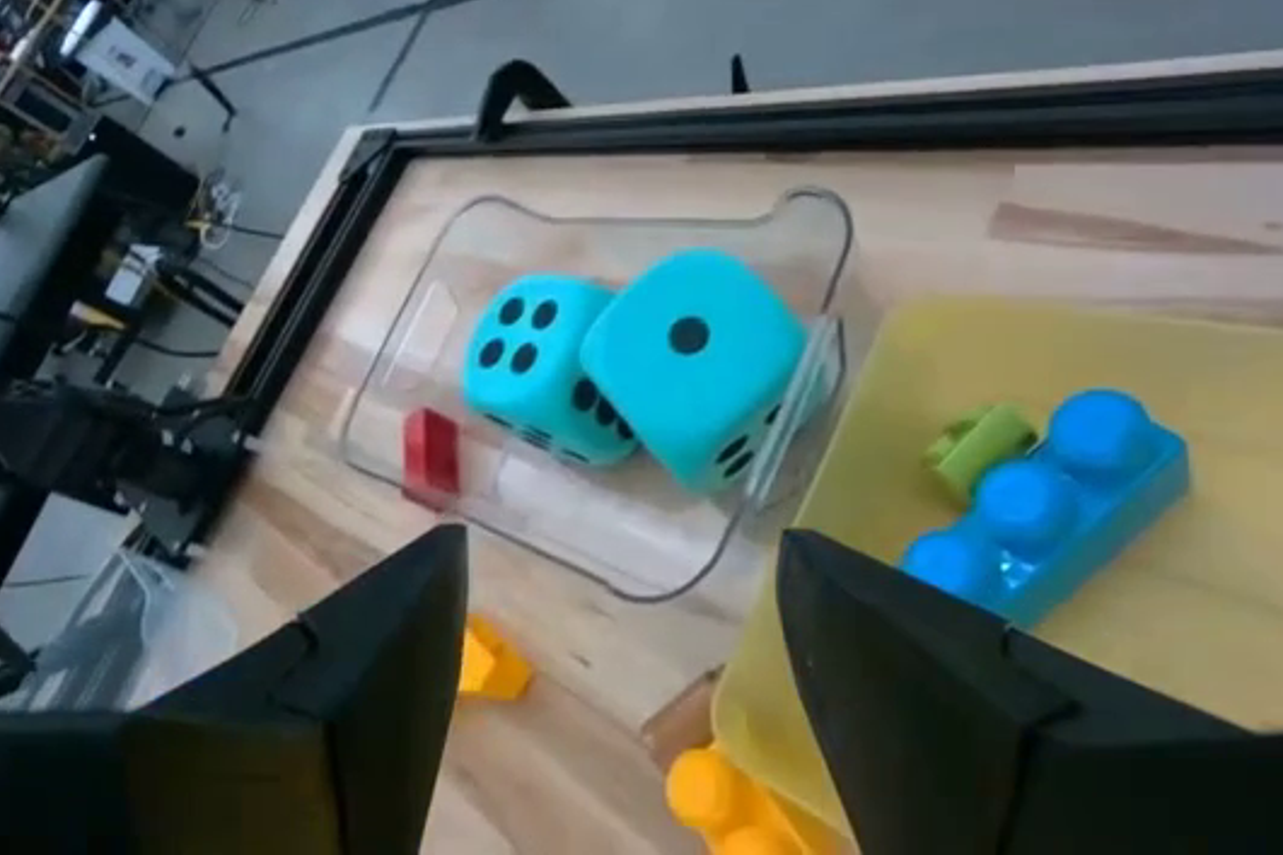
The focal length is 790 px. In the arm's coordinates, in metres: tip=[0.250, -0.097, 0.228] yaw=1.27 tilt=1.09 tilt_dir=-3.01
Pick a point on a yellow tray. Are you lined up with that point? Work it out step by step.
Yellow tray: at (1197, 617)
Spot straight below the gripper: (1020, 777)
Offset right in the image ≈ 0.066 m
Offset up in the image ≈ 0.043 m
Image right, in the arm's axes = (cos(yaw), sin(yaw)) = (cos(1.27), sin(1.27)) = (0.296, 0.955)
Image up, in the arm's axes = (-sin(yaw), cos(yaw)) = (-0.955, 0.296)
Move = offset right × image right + offset up × image up = 0.066 × (0.296, 0.955) + 0.043 × (-0.955, 0.296) = (-0.022, 0.076) m
Target = tip + move = (0.250, -0.097) + (-0.022, 0.076) = (0.228, -0.021) m
Distance to move = √((-0.022)² + 0.076²) = 0.079 m
Lined up (within 0.02 m)? 0.079 ≥ 0.02, so no
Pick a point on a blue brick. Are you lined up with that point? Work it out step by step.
Blue brick: at (1069, 501)
Spot straight below the gripper: (1020, 777)
Offset right in the image ≈ 0.046 m
Offset up in the image ≈ 0.071 m
Image right, in the arm's axes = (cos(yaw), sin(yaw)) = (cos(1.27), sin(1.27)) = (0.296, 0.955)
Image up, in the arm's axes = (-sin(yaw), cos(yaw)) = (-0.955, 0.296)
Move = offset right × image right + offset up × image up = 0.046 × (0.296, 0.955) + 0.071 × (-0.955, 0.296) = (-0.054, 0.065) m
Target = tip + move = (0.250, -0.097) + (-0.054, 0.065) = (0.196, -0.032) m
Distance to move = √((-0.054)² + 0.065²) = 0.085 m
Lined up (within 0.02 m)? 0.085 ≥ 0.02, so no
